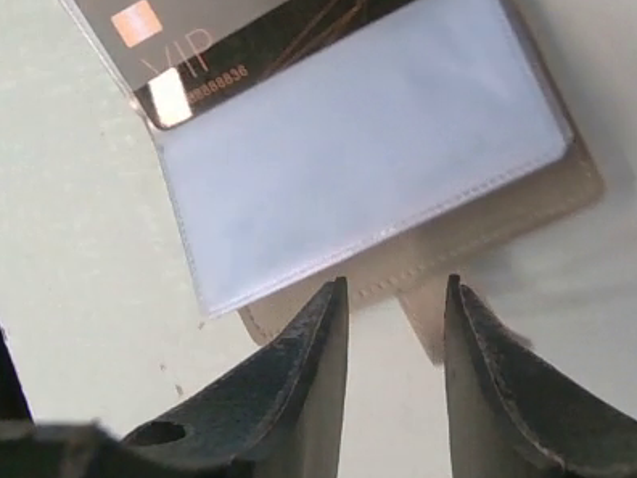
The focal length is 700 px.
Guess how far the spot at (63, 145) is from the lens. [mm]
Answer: 210 millimeters.
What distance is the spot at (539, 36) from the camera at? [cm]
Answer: 16.8 centimeters.
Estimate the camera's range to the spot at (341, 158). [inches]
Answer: 6.5 inches.
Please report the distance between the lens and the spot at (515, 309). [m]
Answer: 0.194 meters.
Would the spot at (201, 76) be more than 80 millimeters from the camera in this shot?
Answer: Yes.
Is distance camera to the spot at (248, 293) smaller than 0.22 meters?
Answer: Yes.
